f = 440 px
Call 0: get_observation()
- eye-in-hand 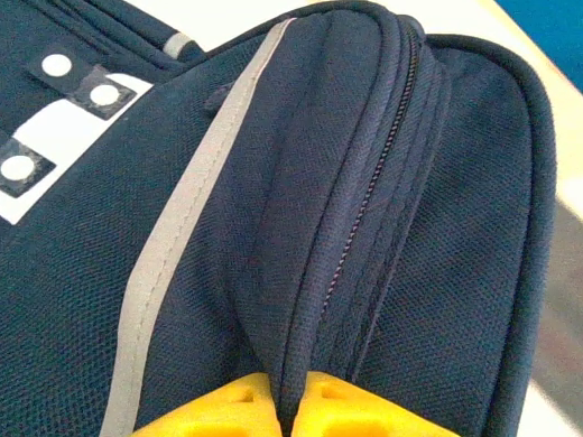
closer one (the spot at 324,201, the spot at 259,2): The spot at 324,201.
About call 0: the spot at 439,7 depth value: 0.507 m.
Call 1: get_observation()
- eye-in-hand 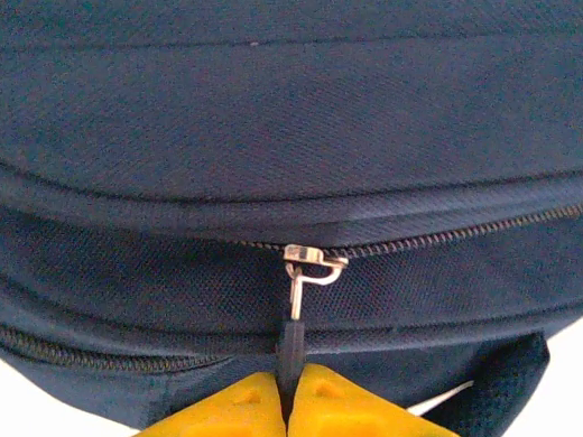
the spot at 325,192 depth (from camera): 0.096 m.
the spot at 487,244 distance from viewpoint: 0.113 m.
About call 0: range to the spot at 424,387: 0.093 m.
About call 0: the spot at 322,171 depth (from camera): 0.094 m.
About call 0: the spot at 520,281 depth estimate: 0.098 m.
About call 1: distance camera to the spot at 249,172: 0.095 m.
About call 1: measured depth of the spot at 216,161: 0.095 m.
